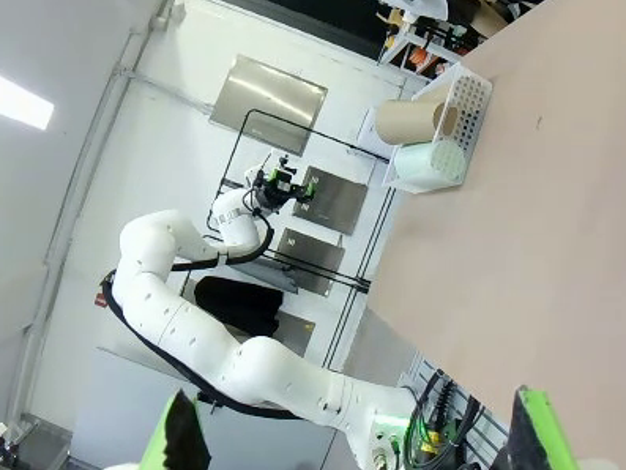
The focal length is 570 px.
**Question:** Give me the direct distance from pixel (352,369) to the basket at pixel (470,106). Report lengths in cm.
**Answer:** 353.2 cm.

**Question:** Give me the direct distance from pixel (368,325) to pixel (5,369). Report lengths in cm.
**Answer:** 275.8 cm.

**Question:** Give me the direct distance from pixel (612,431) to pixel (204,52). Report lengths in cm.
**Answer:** 446.6 cm.

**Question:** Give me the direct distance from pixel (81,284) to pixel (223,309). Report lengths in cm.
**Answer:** 119.7 cm.

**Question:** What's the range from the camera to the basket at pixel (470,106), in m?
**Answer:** 0.917 m.

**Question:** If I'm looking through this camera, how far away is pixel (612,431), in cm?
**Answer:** 38.2 cm.

